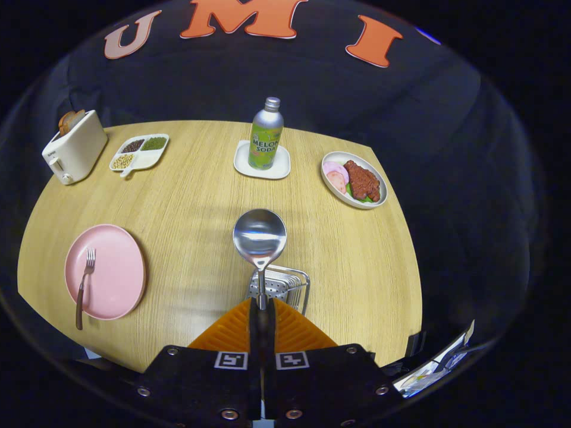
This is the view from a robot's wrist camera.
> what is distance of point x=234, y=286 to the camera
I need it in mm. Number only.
298
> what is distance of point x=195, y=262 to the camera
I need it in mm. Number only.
305
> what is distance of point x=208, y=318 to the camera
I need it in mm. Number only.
257
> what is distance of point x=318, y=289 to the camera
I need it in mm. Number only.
323
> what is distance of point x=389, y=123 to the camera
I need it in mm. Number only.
597
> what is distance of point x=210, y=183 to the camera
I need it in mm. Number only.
406
